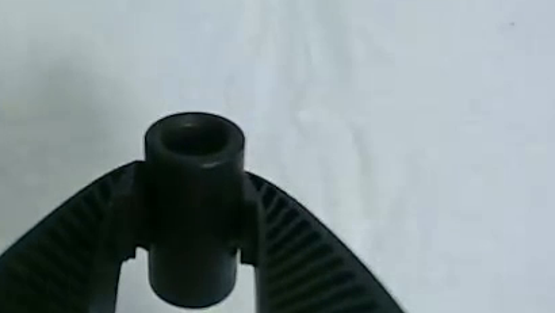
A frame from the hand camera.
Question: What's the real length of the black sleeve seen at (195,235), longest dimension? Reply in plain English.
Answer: About 43 millimetres.

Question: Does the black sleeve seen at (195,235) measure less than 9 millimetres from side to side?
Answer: no

